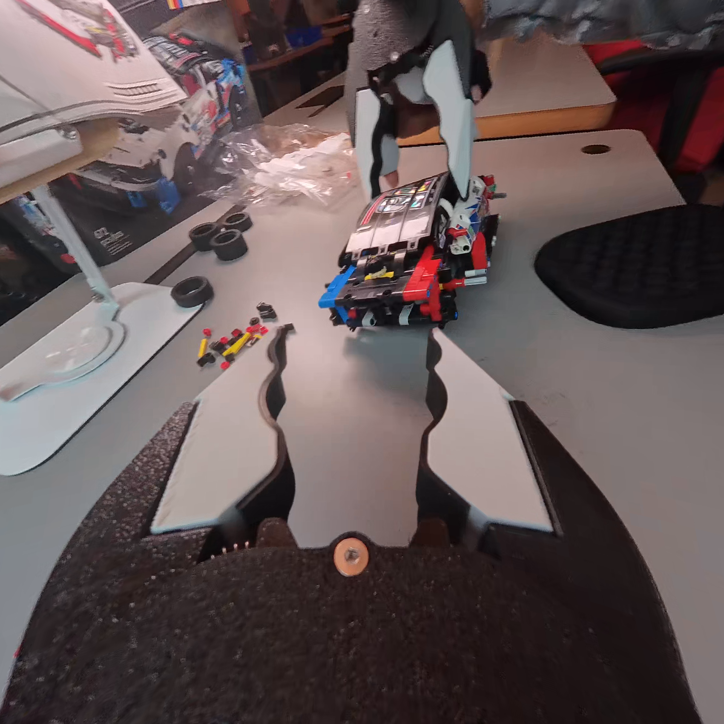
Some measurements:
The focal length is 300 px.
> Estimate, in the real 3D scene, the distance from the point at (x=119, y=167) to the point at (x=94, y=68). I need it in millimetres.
About 181 mm apart.
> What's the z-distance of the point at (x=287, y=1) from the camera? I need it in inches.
The camera is 99 in from the point at (x=287, y=1).
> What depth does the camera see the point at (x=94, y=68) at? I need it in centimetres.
27 cm from the camera.
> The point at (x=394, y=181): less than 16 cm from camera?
No.
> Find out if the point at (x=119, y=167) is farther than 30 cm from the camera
Yes.
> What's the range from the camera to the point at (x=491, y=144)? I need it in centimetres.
The camera is 51 cm from the point at (x=491, y=144).
